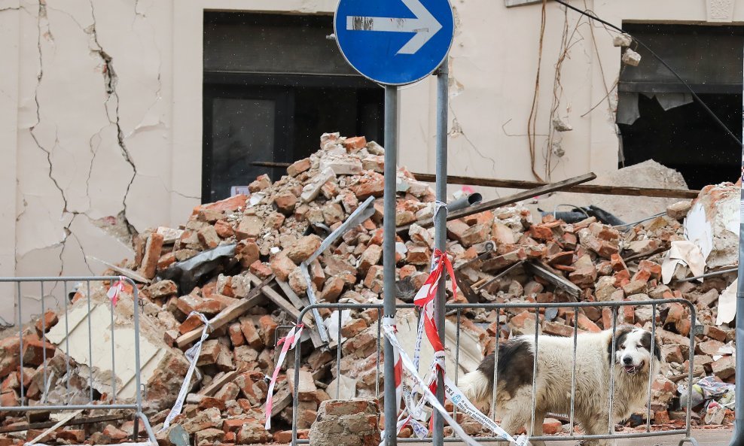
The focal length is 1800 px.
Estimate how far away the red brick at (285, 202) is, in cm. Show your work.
Edge pixels: (273, 201), (297, 201)
True size ≈ 25.3 cm
Size in pixels = 297 - 273 = 24 px
Distance = focal length · true size / size in pixels = 1800 · 25.3 / 24 = 1897.5 cm
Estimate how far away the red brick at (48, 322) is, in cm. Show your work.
Edge pixels: (36, 330), (56, 313)
True size ≈ 26.2 cm
Size in pixels = √((56 - 36)² + (330 - 313)²) = 26 px
Distance = focal length · true size / size in pixels = 1800 · 26.2 / 26 = 1813.8 cm
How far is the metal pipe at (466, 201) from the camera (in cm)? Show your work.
Edge pixels: (447, 208), (482, 196)
True size ≈ 37.8 cm
Size in pixels = √((482 - 447)² + (208 - 196)²) = 37 px
Distance = focal length · true size / size in pixels = 1800 · 37.8 / 37 = 1838.9 cm
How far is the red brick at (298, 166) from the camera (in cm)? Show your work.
Edge pixels: (287, 173), (310, 161)
True size ≈ 28.5 cm
Size in pixels = √((310 - 287)² + (173 - 161)²) = 26 px
Distance = focal length · true size / size in pixels = 1800 · 28.5 / 26 = 1973.1 cm
